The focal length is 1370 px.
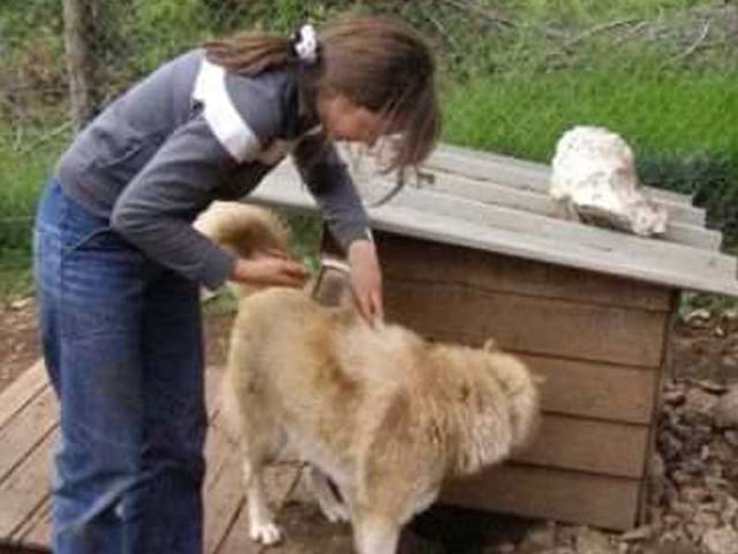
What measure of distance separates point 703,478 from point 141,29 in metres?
3.13

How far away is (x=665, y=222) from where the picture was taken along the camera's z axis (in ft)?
12.6

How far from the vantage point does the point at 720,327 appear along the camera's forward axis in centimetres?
554

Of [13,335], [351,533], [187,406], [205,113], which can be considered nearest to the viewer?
[205,113]

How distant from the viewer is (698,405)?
15.2 feet

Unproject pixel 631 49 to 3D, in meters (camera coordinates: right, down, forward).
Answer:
(1.20, -1.05, 6.29)

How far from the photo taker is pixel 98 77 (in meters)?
5.77

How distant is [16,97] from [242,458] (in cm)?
295

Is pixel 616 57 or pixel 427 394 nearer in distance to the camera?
pixel 427 394

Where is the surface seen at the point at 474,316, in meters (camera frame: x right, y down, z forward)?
(0.29, 0.11, 3.74)

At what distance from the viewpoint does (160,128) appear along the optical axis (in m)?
2.71

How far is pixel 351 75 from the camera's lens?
2.55 m

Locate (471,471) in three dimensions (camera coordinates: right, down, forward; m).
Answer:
(0.26, 0.49, 3.44)

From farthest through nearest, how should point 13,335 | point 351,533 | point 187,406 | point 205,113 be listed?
point 13,335 > point 351,533 > point 187,406 > point 205,113

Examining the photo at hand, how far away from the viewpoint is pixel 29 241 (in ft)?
20.4

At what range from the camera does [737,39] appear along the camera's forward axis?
631 cm

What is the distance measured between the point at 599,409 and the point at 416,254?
655 mm

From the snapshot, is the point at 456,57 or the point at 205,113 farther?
the point at 456,57

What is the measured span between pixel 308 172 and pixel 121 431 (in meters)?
0.70

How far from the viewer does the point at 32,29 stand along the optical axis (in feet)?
20.1

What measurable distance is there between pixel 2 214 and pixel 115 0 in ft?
3.76

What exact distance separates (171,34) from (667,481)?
3060mm

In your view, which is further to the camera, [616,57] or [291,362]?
[616,57]
